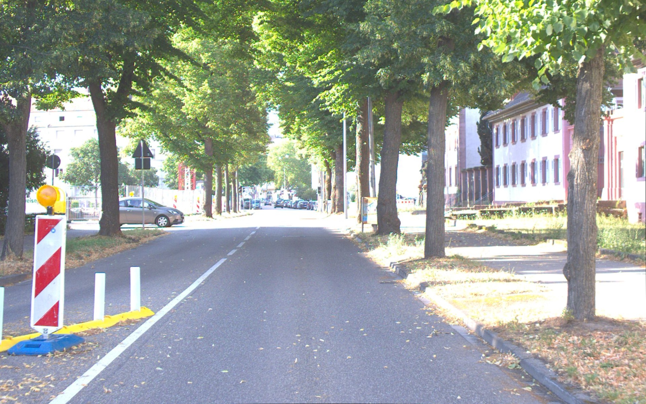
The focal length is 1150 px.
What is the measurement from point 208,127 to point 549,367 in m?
64.4

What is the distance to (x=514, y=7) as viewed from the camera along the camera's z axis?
38.5 feet

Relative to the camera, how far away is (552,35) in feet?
37.1

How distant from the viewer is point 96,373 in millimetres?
9796

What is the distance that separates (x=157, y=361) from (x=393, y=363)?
2147 mm

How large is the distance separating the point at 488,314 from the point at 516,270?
8.03 meters

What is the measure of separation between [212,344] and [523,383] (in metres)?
3.48

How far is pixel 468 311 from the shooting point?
46.6 ft

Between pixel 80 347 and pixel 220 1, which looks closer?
pixel 80 347

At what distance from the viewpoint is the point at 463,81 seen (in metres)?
21.5

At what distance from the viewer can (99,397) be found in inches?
338

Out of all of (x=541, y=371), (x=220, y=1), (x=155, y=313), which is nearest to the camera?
(x=541, y=371)

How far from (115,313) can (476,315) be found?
14.9 feet

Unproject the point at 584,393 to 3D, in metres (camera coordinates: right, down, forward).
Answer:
(1.95, 1.43, 8.53)

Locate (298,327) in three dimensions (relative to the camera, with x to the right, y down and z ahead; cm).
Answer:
(-25, 147, 1320)

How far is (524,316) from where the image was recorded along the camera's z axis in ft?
43.7

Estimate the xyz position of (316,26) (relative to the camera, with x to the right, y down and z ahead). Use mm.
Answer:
(-168, -5884, 39827)

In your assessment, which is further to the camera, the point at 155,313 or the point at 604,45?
the point at 155,313

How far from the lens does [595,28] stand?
35.2 feet

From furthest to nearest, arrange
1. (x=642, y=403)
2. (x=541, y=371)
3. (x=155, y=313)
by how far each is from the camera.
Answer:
(x=155, y=313) > (x=541, y=371) > (x=642, y=403)

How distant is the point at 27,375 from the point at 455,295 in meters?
7.62

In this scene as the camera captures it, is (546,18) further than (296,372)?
Yes

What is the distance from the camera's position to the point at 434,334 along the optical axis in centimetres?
1268
